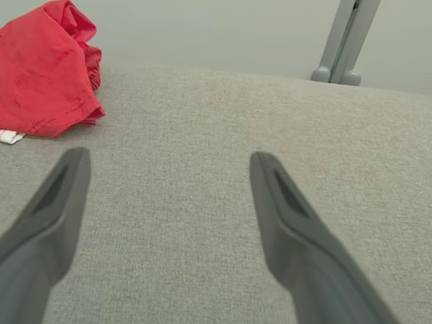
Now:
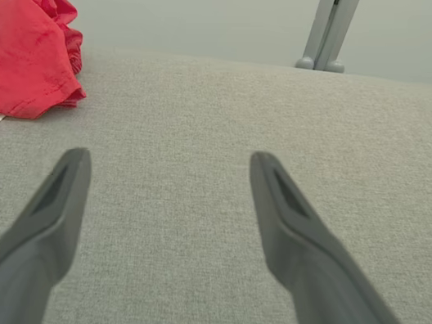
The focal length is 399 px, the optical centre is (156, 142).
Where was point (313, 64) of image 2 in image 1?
[329, 74]
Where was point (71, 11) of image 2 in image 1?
[91, 28]
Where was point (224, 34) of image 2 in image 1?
[240, 44]
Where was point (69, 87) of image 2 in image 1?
[89, 106]
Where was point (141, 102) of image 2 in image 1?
[159, 120]
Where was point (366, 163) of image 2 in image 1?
[388, 184]
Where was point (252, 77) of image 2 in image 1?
[270, 92]
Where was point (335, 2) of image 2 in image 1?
[352, 13]
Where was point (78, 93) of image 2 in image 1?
[97, 112]
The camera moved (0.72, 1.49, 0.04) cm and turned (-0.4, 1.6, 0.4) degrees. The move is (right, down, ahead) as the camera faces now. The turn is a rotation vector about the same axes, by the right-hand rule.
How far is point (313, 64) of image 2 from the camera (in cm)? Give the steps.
In image 1: (329, 74)
Lens distortion: small
Corrected for the turn = (329, 74) rotated by (0.4, -1.6, -0.4) degrees = (316, 71)
Parallax in y = 71 - 64 = 7 px, too small to triangulate
Depth ≈ 91.5 cm
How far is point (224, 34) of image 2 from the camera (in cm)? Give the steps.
In image 1: (240, 44)
Lens distortion: small
Corrected for the turn = (240, 44) rotated by (0.4, -1.6, -0.4) degrees = (228, 41)
Parallax in y = 41 - 34 = 7 px, too small to triangulate
Depth ≈ 88.5 cm
